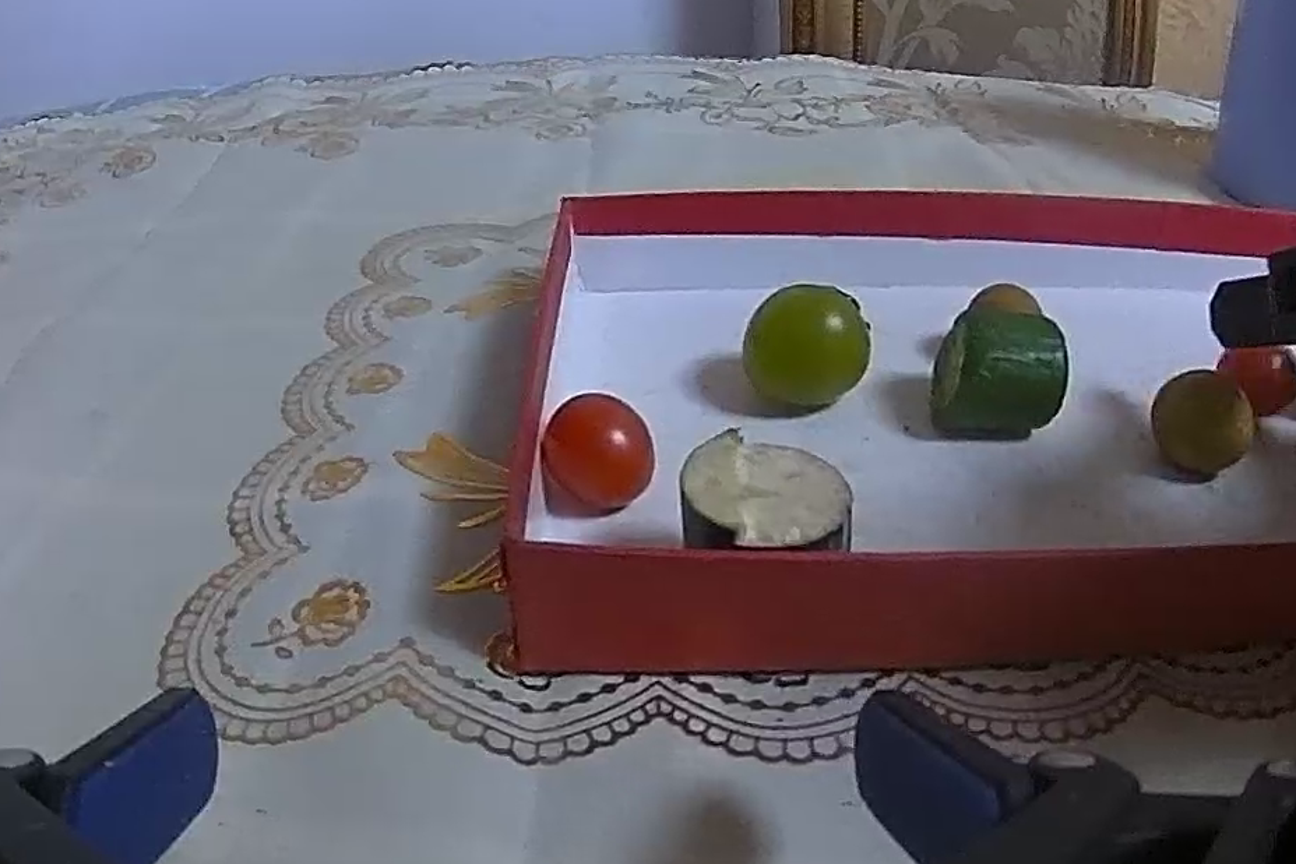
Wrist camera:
Query: Which side of the green tomato at (810, 330), right or left from the camera's view, is nearer to the red tomato at (601, 455) for a hand to reach in?
Result: left
Query: Would shifting the red tomato at (601, 455) to the right, in the camera's view, reduce its clearance from the green tomato at (810, 330)?
Result: yes
